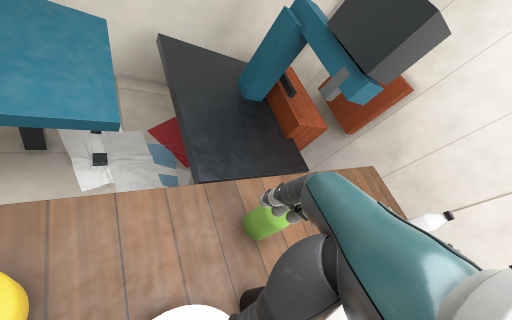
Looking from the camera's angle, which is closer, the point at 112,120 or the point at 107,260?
the point at 107,260

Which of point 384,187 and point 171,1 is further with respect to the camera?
point 171,1

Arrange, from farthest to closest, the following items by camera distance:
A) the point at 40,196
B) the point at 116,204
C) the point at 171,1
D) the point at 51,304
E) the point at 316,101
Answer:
the point at 316,101 → the point at 171,1 → the point at 40,196 → the point at 116,204 → the point at 51,304

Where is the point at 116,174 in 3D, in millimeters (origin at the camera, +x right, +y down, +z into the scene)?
(-717, 75, 1109)

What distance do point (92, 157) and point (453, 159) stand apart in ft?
5.948

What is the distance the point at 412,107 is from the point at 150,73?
1669mm

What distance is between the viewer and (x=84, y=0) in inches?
40.94

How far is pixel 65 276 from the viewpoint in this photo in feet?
1.023

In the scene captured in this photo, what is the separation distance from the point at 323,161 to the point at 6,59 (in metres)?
1.641

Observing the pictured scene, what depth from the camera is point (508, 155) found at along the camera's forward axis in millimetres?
951

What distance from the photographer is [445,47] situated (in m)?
1.102

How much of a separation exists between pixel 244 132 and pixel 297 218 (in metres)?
0.869

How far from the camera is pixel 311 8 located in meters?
0.898

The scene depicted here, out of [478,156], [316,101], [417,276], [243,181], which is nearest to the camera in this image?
[417,276]

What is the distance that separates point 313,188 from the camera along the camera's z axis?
0.124 metres

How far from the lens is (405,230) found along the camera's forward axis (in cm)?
7.6

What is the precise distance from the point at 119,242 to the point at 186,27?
135.7cm

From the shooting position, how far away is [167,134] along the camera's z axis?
141.0 centimetres

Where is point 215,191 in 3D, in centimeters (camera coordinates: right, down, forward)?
(-9.9, 7.7, 52.6)

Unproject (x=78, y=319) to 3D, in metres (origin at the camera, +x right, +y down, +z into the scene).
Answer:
(-0.244, 0.220, 0.297)

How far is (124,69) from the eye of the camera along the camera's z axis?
4.621 feet

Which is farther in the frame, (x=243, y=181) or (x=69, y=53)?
(x=69, y=53)

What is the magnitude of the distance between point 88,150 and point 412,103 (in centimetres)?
175.4
